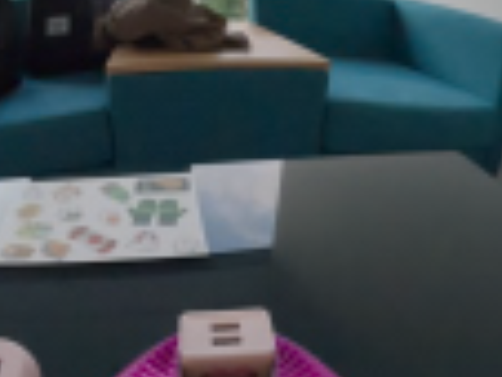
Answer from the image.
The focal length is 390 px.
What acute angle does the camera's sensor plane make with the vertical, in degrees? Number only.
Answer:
30
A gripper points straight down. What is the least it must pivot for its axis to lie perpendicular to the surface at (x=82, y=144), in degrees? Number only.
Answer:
86
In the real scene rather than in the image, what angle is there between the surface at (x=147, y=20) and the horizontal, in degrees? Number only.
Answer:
89
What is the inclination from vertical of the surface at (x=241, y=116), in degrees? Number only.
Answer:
2
